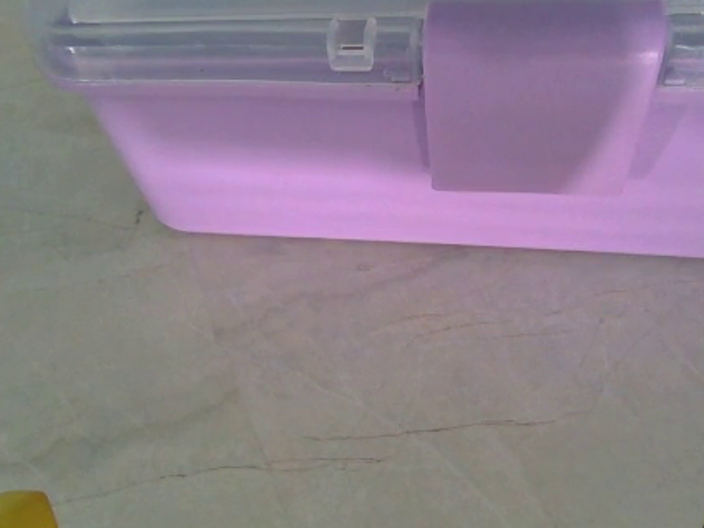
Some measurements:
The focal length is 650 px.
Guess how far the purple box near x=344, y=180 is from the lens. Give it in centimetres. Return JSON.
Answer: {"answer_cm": 18.9}
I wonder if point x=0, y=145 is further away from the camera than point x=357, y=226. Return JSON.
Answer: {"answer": true}
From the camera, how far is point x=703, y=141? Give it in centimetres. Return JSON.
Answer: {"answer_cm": 15.4}
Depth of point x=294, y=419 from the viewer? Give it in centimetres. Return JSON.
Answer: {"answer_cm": 17.6}
